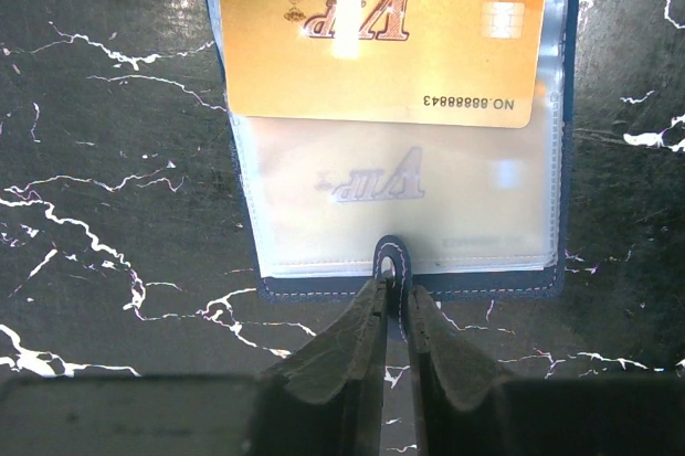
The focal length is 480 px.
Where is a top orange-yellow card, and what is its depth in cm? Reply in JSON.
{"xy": [360, 44], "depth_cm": 12.9}
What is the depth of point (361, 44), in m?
0.13
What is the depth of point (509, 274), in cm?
15.4
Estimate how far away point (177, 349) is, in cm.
18.5
